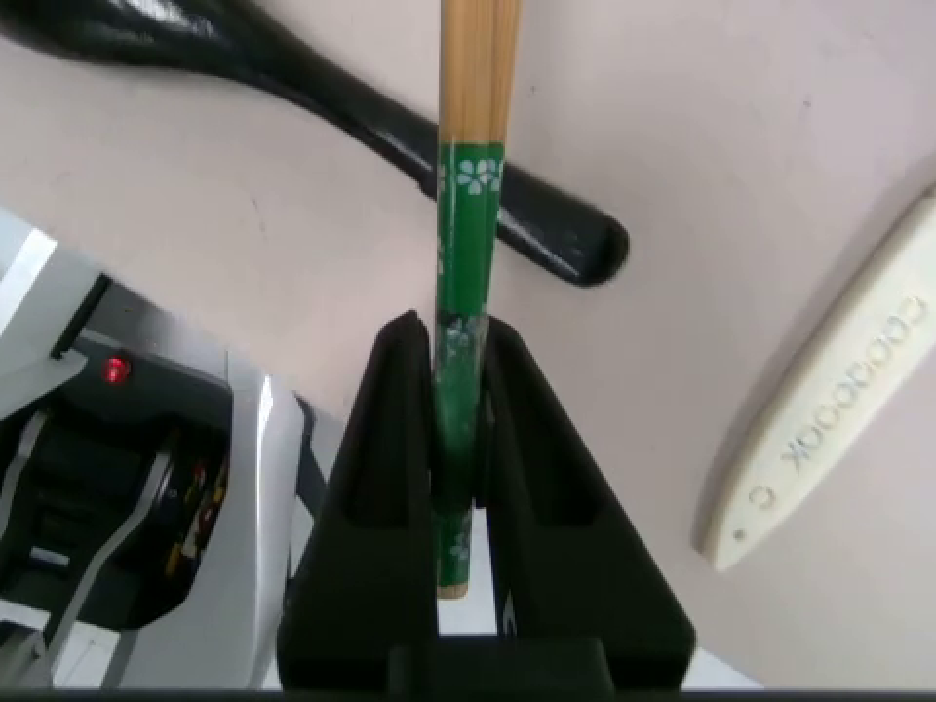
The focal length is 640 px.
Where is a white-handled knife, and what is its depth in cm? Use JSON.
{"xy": [874, 371], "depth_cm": 15.1}
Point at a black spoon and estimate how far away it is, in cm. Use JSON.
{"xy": [309, 88], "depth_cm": 13.1}
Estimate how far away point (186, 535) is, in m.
0.802
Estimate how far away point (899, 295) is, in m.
0.147
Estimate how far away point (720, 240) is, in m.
0.147
